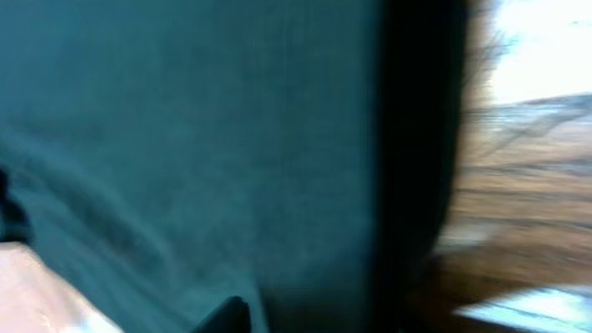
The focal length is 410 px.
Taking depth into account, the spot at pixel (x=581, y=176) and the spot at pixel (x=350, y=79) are 4 cm apart.
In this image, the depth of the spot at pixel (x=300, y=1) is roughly 8 cm.
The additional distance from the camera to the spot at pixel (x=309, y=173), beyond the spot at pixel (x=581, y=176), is 4 cm.
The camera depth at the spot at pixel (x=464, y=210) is 7 cm.
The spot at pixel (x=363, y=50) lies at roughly 7 cm from the camera.
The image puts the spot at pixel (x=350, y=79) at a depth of 8 cm.
